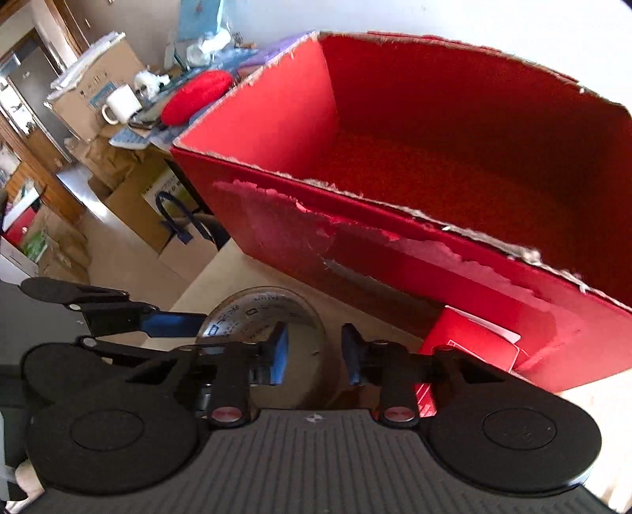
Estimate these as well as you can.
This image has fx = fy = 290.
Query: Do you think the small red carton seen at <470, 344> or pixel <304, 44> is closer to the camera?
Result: The small red carton seen at <470, 344>.
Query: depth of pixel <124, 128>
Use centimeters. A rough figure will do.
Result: Approximately 61 centimetres.
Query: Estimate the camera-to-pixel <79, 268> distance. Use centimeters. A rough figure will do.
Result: Approximately 143 centimetres.
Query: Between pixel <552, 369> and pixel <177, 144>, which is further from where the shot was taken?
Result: Pixel <177, 144>.
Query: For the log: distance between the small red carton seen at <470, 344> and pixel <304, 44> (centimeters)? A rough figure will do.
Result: Approximately 27 centimetres.
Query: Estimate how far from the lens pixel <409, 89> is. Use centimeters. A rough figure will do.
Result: Approximately 24 centimetres.
